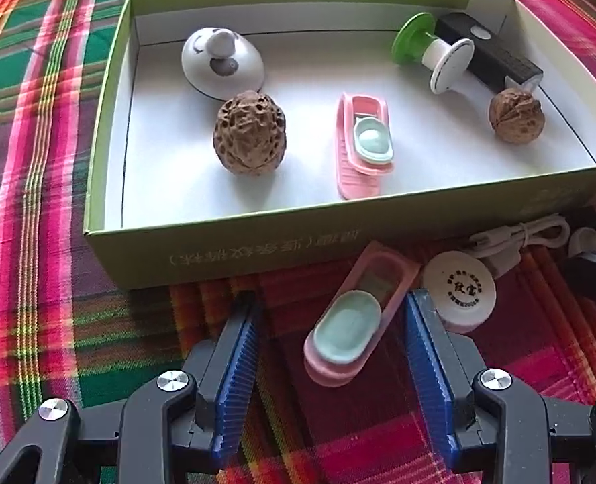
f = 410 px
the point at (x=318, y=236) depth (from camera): 12.2 cm
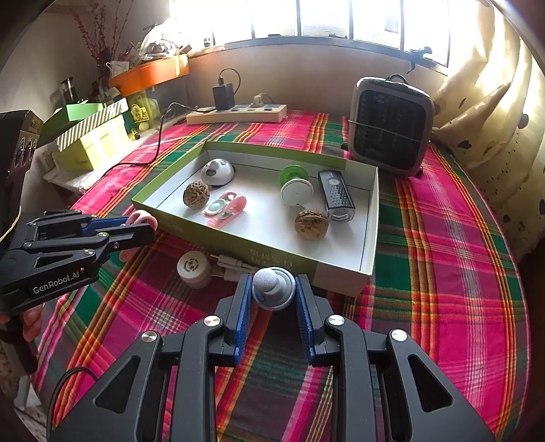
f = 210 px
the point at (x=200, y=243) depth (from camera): 18.1 cm
